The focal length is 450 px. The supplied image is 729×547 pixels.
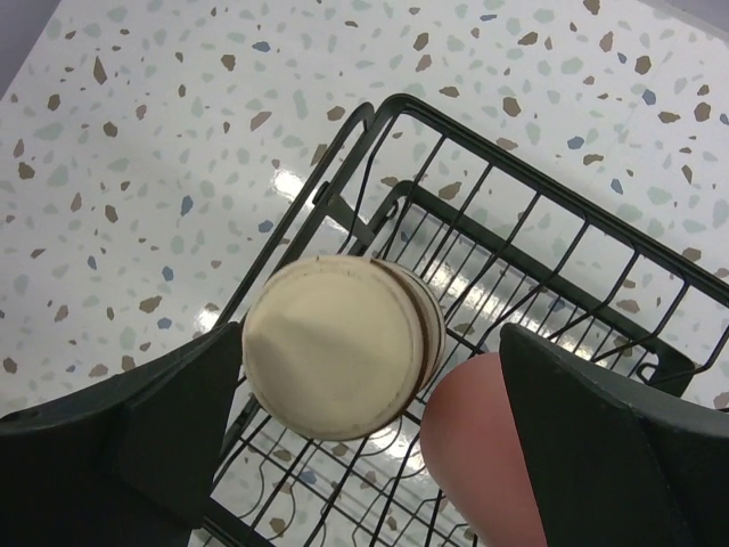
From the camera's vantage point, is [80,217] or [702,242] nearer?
[702,242]

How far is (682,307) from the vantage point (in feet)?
1.349

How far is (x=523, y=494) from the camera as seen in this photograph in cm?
13.9

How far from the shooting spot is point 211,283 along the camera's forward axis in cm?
45.6

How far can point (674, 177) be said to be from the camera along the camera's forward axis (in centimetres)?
41.8

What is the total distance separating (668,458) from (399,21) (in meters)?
0.485

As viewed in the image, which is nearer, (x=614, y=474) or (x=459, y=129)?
(x=614, y=474)

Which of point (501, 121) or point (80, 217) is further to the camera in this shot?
point (80, 217)

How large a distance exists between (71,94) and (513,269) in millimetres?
506

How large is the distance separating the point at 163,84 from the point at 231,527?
453 millimetres

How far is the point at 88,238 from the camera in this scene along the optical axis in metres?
0.473

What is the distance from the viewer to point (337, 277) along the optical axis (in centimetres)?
15.5

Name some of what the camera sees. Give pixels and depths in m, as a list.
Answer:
- cream cup (336, 348): 0.152 m

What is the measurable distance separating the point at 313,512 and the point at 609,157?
0.445 meters

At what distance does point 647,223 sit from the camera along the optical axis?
418mm

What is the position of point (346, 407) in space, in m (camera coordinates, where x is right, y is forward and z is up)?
(-0.009, 0.151, -0.043)

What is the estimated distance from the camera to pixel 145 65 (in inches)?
18.80

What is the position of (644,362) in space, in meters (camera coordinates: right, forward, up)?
(0.250, 0.411, -0.076)
